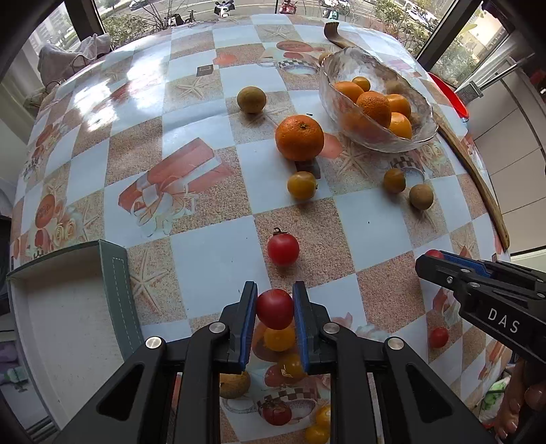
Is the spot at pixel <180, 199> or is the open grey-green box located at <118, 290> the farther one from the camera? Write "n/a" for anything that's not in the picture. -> The more distant is the spot at pixel <180, 199>.
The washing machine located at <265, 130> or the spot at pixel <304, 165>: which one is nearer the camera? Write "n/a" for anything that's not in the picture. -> n/a
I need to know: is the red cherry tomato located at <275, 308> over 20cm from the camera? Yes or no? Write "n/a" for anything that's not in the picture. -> no
